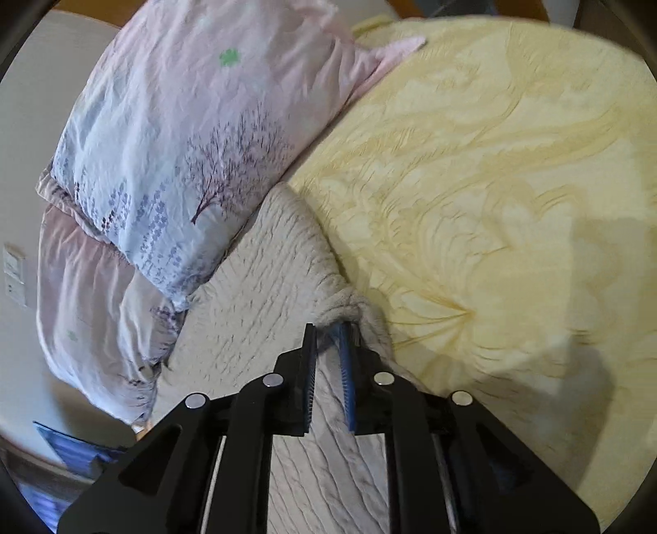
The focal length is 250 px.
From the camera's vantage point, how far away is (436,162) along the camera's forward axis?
134 millimetres

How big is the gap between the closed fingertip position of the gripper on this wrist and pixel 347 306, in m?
0.02

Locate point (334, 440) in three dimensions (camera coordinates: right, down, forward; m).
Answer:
(0.003, 0.088, 0.107)

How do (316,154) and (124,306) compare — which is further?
(124,306)

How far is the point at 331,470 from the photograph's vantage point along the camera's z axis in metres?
0.10

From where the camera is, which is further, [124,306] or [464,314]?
[124,306]

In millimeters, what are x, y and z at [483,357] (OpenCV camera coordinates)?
(62, 36, 84)

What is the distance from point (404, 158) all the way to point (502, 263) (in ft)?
0.32

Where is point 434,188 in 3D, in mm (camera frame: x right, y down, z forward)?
(60, -44, 129)

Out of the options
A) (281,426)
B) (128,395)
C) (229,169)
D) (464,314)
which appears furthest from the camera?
(128,395)

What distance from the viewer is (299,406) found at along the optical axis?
0.07m

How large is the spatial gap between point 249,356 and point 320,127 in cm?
22.3

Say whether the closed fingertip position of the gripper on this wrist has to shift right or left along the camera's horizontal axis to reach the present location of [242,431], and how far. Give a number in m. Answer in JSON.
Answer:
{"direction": "left", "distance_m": 0.024}

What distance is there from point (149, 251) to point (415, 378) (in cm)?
31.8

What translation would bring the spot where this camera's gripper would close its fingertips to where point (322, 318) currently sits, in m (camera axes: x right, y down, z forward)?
(-0.004, -0.009, 0.006)

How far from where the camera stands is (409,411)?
0.201 ft

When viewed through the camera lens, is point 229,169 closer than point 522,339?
No

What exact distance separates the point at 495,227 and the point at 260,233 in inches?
7.21

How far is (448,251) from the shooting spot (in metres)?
0.11

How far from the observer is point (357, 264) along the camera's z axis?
0.15 meters

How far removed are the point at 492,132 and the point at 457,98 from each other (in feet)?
0.16

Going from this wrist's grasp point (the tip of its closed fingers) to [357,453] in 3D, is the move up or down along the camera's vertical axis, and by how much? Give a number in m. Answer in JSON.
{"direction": "down", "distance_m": 0.054}

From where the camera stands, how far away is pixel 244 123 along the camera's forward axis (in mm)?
201

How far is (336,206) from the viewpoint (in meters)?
0.18

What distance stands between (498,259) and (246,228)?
256mm

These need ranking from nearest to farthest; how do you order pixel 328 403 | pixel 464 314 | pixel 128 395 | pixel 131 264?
pixel 464 314 → pixel 328 403 → pixel 131 264 → pixel 128 395

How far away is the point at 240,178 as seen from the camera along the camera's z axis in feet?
0.76
